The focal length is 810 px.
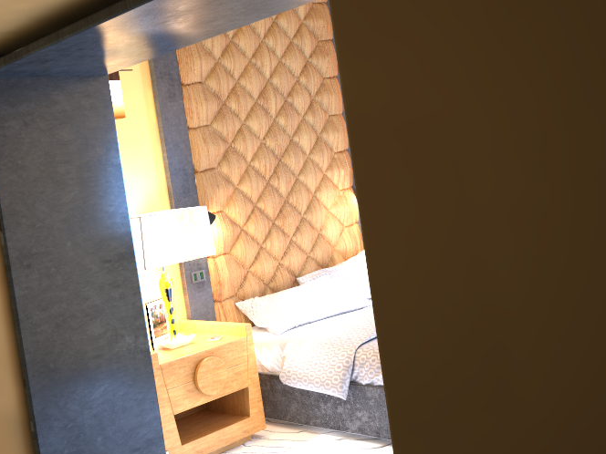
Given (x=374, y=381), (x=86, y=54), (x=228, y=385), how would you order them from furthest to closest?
1. (x=228, y=385)
2. (x=374, y=381)
3. (x=86, y=54)

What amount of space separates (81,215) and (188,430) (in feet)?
5.73

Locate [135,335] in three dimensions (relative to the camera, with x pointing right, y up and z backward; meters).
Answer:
(-0.75, -0.49, -3.67)

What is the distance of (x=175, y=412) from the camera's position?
14.6 feet

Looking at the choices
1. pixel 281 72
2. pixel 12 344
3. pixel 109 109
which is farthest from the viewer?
pixel 281 72

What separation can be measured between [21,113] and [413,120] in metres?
2.68

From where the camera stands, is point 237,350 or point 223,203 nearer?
point 237,350

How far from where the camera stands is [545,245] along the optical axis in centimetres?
92

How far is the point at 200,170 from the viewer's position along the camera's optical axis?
5417 millimetres

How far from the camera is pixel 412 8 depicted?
39.4 inches

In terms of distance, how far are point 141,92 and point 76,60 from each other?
2066 millimetres

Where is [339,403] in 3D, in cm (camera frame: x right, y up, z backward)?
(21, -100, -462)

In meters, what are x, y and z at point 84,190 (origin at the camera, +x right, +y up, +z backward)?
(-0.95, 0.16, -3.52)

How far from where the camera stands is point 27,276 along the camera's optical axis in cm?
334

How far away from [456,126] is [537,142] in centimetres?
11

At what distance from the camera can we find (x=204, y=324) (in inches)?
201

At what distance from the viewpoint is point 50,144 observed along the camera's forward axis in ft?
11.2

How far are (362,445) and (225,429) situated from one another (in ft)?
2.60

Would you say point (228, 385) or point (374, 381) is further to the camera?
point (228, 385)

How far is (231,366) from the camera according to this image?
4725 mm

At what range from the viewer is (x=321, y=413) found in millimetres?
4736

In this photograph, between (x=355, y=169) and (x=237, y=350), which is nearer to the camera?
(x=355, y=169)

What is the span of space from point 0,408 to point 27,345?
0.26m
